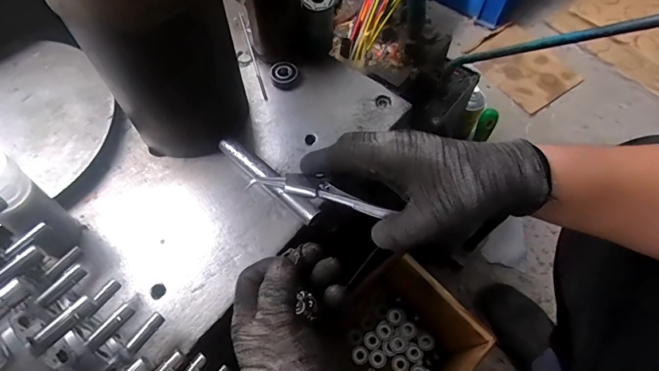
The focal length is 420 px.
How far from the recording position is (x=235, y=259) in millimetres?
408

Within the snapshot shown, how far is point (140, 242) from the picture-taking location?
418 millimetres

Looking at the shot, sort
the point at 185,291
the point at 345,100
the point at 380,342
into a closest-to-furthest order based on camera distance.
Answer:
1. the point at 185,291
2. the point at 345,100
3. the point at 380,342

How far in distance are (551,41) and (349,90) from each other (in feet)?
0.764

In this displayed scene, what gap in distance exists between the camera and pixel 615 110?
1.063 meters

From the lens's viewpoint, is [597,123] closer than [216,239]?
No

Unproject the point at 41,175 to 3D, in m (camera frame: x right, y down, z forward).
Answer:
(-0.303, -0.010, 0.429)

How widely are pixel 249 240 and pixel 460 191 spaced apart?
219 mm

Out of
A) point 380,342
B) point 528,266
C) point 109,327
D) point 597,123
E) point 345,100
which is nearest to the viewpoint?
point 109,327

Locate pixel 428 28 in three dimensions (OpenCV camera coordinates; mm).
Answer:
(161, -257, 688)

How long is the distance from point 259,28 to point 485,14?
3.070 feet

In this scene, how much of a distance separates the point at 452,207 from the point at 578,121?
95.2 centimetres

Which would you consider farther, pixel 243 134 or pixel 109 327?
pixel 243 134

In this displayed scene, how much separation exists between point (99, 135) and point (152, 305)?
0.203m

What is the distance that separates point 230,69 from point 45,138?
220 millimetres

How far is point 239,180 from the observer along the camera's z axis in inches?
17.77

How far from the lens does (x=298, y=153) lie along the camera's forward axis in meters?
0.470

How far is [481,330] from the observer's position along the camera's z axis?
609mm

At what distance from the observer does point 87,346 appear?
0.895 feet

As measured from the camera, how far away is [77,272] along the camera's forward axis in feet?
1.029

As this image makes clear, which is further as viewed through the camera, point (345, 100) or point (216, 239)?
point (345, 100)

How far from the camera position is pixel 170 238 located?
41.7cm

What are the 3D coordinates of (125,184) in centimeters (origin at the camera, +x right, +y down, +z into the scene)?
(-22.3, -0.1, 44.9)
